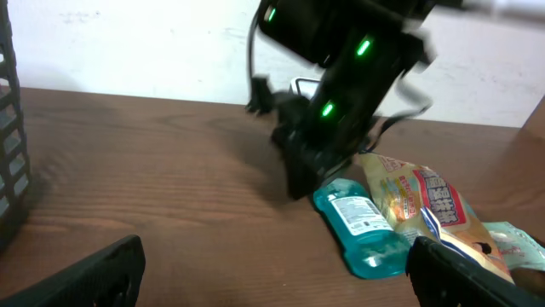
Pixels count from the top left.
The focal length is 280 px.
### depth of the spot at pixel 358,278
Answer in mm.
294 mm

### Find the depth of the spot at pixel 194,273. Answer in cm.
26.5 cm

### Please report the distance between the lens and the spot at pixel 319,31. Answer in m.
0.221 m

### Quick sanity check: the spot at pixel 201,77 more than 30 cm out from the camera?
yes

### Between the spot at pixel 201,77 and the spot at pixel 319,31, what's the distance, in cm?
40.2 cm

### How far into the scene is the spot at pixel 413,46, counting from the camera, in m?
0.199 m

